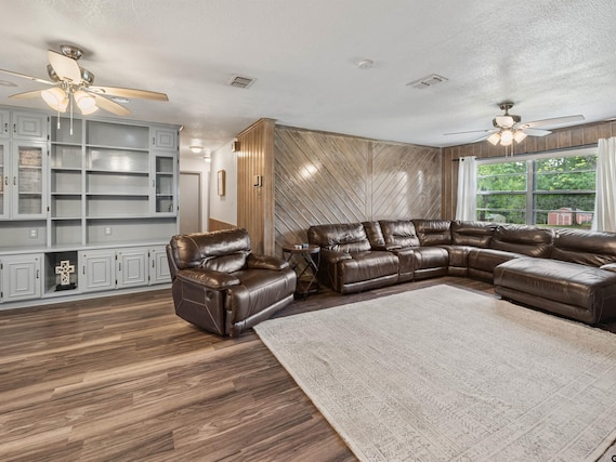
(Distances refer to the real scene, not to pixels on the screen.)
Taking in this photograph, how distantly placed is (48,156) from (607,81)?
6.70 meters

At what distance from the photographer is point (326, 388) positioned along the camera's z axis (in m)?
2.18

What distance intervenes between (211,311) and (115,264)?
2.31 meters

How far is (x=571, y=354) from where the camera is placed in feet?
8.83

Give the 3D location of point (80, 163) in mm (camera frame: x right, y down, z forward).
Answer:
(-3391, -999, 4435)

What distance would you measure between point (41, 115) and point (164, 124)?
1533 mm

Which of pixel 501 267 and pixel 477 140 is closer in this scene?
pixel 501 267

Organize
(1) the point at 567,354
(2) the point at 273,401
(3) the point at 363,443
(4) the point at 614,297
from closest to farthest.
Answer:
1. (3) the point at 363,443
2. (2) the point at 273,401
3. (1) the point at 567,354
4. (4) the point at 614,297

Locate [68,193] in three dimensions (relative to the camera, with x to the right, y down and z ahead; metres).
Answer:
(-3.44, -0.54, 4.27)

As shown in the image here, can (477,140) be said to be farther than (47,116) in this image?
Yes

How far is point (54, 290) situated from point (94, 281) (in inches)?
19.0

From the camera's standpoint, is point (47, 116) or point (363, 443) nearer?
point (363, 443)

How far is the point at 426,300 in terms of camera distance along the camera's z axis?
4.15 meters

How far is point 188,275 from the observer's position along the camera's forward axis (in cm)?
317

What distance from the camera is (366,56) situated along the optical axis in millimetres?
2595

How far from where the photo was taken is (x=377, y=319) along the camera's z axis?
11.4ft

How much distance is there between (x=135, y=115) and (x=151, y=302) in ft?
8.79

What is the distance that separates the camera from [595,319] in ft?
10.8

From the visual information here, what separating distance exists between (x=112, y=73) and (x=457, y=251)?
18.4ft

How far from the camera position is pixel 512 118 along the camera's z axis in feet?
12.7

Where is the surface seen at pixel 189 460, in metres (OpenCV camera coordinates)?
(-0.62, 1.20, 1.58)

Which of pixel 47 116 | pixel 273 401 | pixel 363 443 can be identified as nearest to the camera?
pixel 363 443

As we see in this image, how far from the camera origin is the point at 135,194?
4.82 metres
